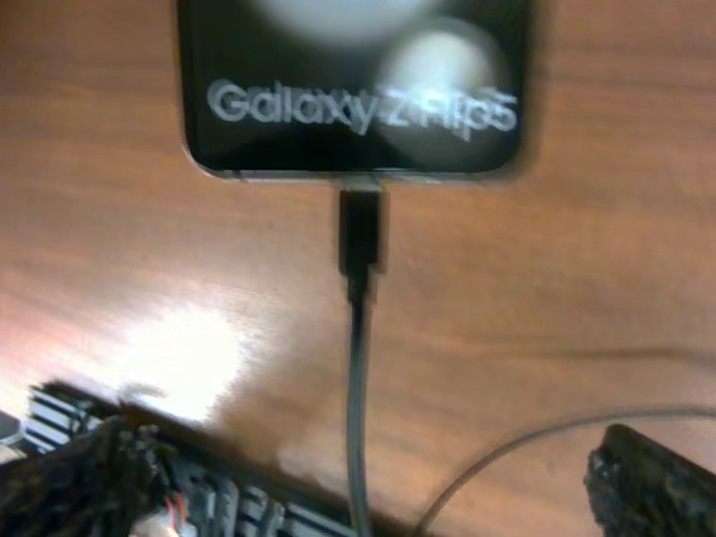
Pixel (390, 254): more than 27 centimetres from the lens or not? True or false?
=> True.
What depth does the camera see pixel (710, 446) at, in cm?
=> About 28.2 centimetres.
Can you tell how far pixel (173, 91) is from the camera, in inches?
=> About 18.3 inches.
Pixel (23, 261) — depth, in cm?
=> About 57.1 centimetres.
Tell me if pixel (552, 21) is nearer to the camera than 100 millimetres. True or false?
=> False.
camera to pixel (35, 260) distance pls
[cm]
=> About 56.1 centimetres.
